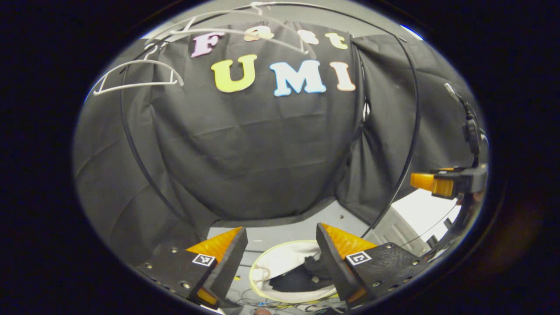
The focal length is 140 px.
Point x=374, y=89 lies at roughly 80.5 centimeters from the camera.
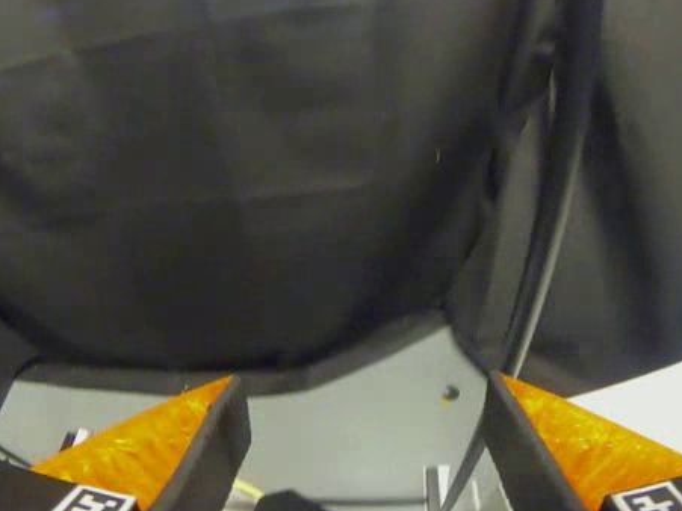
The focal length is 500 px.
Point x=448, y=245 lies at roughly 114.1 centimeters from the camera.
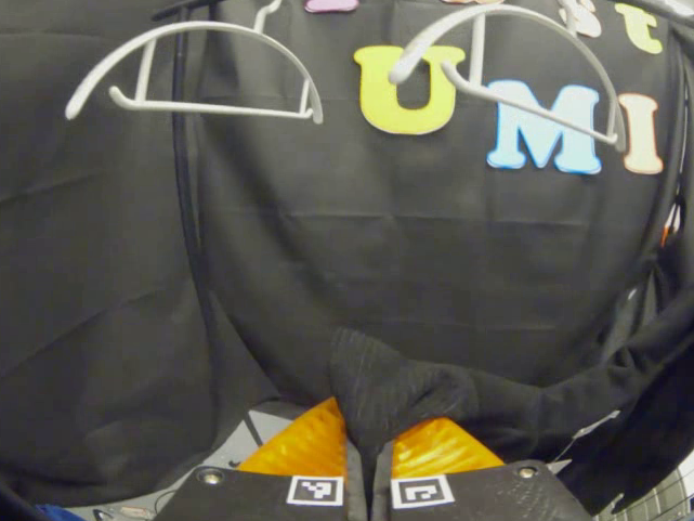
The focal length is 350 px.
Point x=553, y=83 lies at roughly 76.4 centimeters from the camera.
